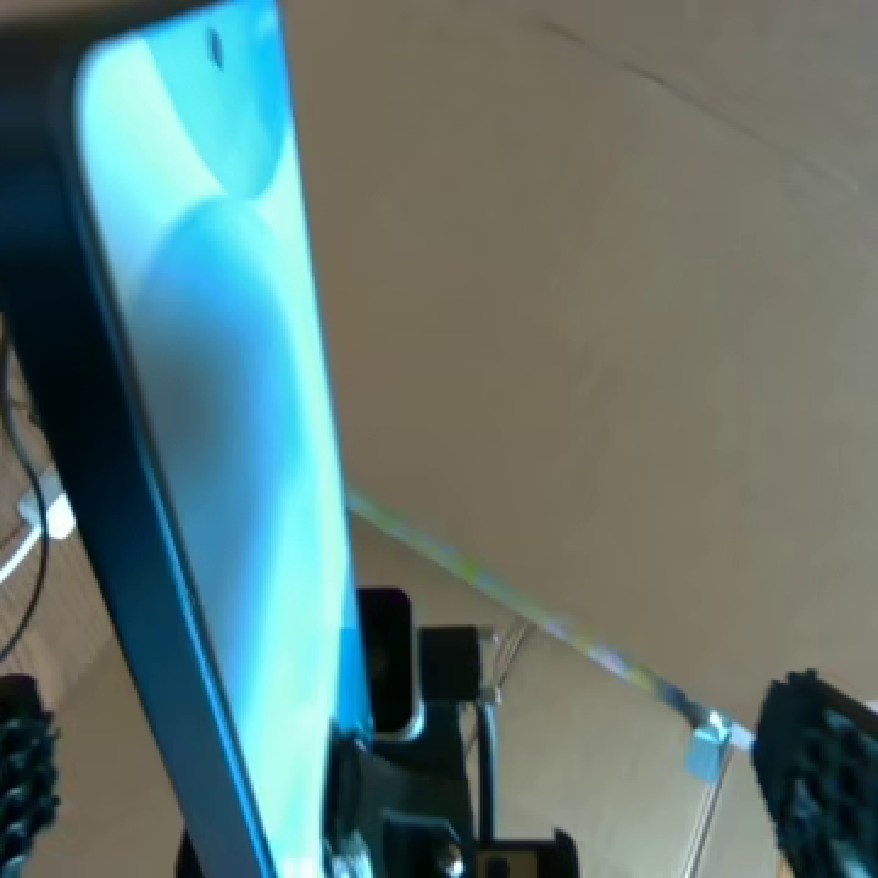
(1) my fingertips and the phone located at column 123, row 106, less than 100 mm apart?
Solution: Yes
